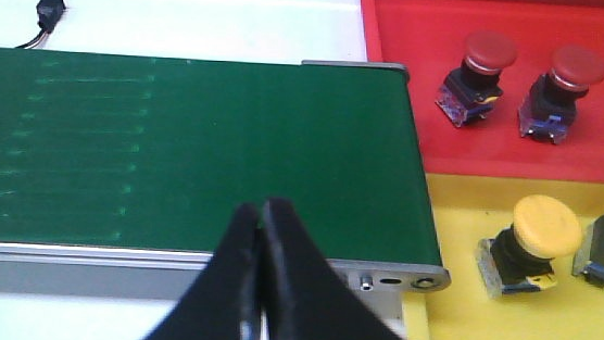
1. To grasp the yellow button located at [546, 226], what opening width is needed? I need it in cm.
3.6
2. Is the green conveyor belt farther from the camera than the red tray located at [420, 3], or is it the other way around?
red tray
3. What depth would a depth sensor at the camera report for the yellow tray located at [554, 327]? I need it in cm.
34.1
